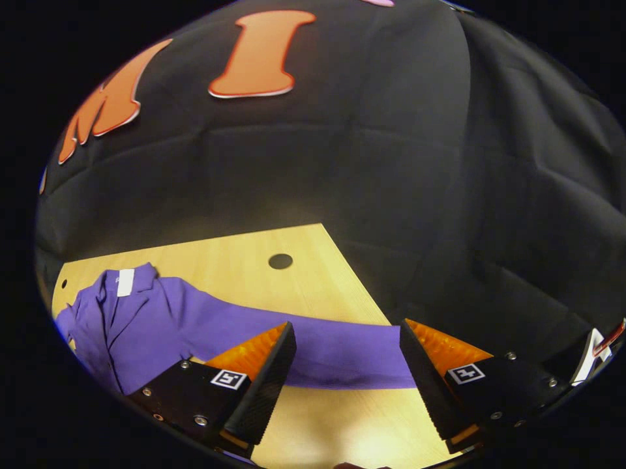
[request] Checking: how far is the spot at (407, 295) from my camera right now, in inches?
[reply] About 30.2 in
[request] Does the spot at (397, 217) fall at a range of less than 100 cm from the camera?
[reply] Yes
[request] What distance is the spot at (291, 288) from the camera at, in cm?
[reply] About 36.9 cm
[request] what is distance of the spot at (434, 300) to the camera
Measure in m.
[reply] About 0.661 m
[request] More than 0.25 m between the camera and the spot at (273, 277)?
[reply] Yes
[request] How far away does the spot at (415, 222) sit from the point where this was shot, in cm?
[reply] About 59.6 cm
